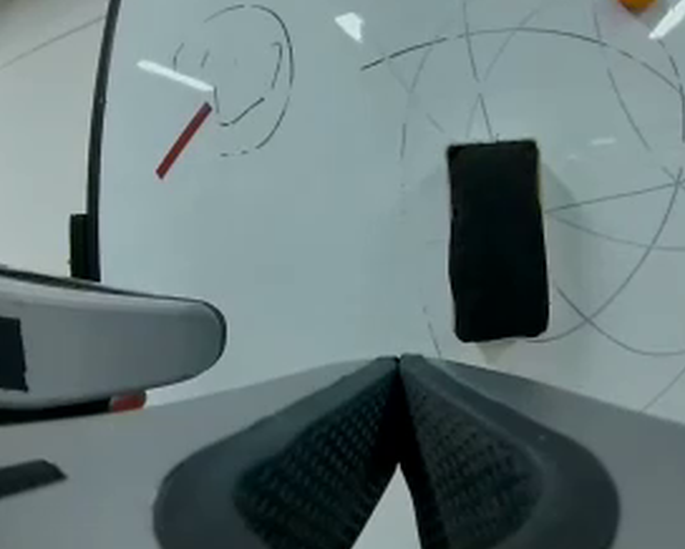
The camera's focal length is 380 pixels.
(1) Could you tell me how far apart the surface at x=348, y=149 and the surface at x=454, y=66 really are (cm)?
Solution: 9.1
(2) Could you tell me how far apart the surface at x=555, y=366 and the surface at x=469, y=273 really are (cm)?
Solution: 9.1
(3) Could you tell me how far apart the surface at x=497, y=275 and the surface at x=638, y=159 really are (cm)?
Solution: 11.5
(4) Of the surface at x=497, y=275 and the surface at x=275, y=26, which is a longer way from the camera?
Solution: surface at x=275, y=26
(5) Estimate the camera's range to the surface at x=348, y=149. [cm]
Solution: 24.7
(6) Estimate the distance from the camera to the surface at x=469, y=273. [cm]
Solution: 19.7
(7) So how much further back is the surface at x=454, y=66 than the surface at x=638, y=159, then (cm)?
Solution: 3.2
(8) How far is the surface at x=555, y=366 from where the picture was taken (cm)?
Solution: 22.0
